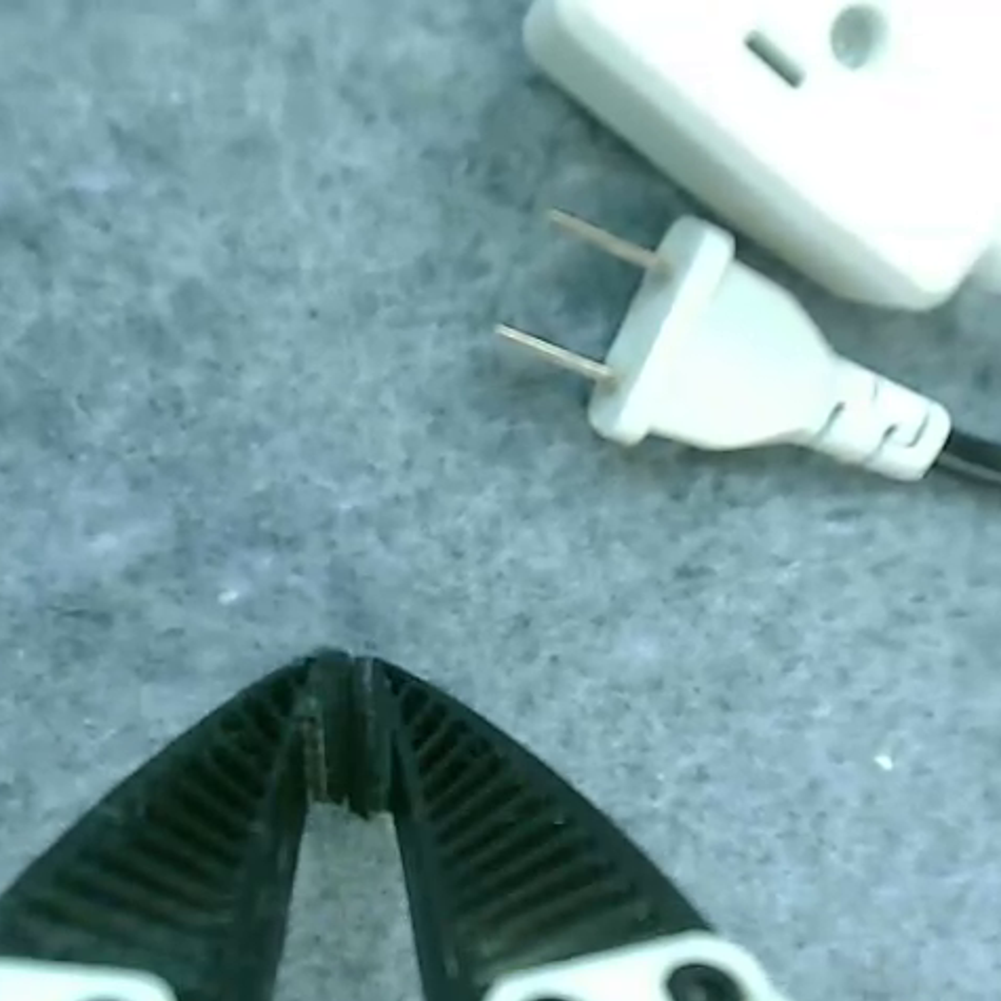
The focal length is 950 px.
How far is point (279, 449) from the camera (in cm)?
11.2
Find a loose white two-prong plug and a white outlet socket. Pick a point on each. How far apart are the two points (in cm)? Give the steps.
Loose white two-prong plug: pixel (717, 367), depth ~ 10.0 cm
White outlet socket: pixel (827, 114), depth ~ 8.6 cm
Offset across the image ~ 2.1 cm
Depth offset = 10.0 - 8.6 = 1.4 cm
Straight-line distance = sqrt(offset across the image**2 + depth offset**2) = sqrt(2.1**2 + 1.4**2) = 2.5 cm
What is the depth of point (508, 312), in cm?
11.0
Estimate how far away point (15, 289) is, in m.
0.107
